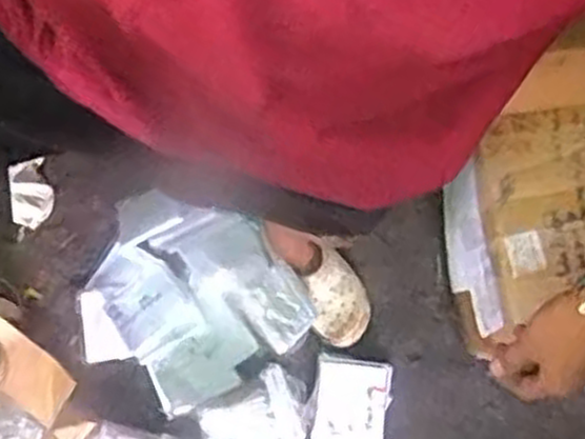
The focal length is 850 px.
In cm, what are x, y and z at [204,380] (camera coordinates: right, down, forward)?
(-14.2, 25.9, 135.0)

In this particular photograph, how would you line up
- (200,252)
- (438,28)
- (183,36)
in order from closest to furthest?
(438,28) < (183,36) < (200,252)

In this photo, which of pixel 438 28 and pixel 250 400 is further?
pixel 250 400

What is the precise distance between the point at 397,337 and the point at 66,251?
0.59m

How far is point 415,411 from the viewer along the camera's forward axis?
1.40 meters

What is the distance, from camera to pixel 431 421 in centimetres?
139.6

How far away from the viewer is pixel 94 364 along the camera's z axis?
141.6 cm

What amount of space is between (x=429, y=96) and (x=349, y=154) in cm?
7.7

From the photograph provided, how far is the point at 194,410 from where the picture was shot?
4.299 ft

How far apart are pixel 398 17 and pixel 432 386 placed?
3.548 ft

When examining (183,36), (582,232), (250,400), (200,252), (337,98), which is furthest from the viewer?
(200,252)

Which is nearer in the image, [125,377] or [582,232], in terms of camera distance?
[582,232]

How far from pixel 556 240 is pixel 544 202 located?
5.4 cm

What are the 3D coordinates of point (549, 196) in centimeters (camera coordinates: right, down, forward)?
(34.7, -3.1, 115.3)

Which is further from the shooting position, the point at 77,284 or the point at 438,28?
the point at 77,284

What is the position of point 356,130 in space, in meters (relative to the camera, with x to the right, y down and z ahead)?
(0.042, -0.059, 0.559)

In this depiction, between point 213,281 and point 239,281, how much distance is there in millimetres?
45

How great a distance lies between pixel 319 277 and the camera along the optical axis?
4.565ft

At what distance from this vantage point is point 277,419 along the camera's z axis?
1283 mm

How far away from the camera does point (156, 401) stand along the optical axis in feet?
4.64

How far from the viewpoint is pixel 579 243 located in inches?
44.42

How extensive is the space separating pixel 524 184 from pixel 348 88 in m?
0.73

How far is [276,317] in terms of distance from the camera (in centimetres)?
130.1
